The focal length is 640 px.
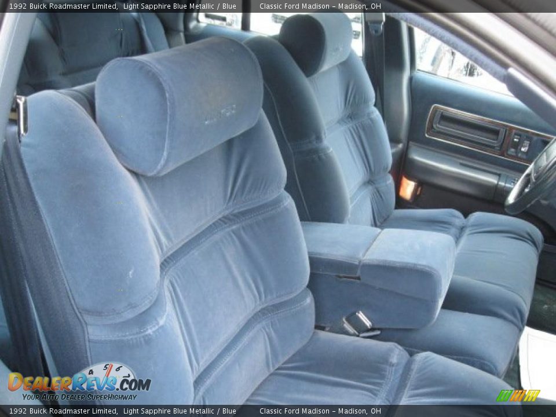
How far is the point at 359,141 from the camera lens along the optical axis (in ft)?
7.96

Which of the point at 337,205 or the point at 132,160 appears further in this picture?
the point at 337,205

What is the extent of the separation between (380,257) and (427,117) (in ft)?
4.56

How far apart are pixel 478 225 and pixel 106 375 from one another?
171 cm

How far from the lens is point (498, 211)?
105 inches

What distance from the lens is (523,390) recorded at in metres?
1.50

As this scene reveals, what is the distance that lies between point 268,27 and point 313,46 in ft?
6.08

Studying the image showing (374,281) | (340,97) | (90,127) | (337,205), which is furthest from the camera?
(340,97)

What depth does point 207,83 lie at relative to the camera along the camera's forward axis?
3.85 feet

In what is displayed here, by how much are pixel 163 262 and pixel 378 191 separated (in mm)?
1436

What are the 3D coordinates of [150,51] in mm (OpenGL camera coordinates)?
(-733, 906, -3662)

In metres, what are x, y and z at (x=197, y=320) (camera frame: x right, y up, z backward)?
(-0.16, -0.22, -1.26)

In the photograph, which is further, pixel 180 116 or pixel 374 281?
pixel 374 281

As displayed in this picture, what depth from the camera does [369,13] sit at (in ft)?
8.84

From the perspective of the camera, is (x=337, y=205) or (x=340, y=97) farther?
(x=340, y=97)

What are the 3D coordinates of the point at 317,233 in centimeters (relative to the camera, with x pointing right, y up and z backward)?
(11, -7, -182)

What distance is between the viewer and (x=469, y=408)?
136cm

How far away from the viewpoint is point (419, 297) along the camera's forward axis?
160 centimetres

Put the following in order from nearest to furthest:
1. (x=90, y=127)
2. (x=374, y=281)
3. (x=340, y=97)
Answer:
(x=90, y=127) → (x=374, y=281) → (x=340, y=97)

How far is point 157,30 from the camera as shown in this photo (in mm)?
3918

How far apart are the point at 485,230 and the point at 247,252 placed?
4.10 ft

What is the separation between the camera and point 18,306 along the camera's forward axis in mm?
1169

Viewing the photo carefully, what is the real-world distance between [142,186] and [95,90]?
0.19m
